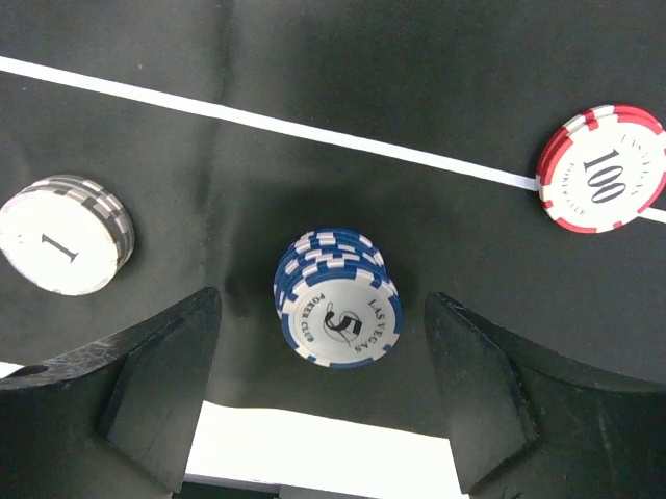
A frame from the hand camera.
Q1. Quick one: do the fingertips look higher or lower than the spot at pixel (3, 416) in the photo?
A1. higher

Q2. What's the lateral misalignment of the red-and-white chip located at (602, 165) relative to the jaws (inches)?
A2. 3.5 inches to the right

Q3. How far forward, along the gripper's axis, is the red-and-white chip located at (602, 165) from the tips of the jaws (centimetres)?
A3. 2.1 centimetres

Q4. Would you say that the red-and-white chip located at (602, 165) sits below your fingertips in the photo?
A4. no

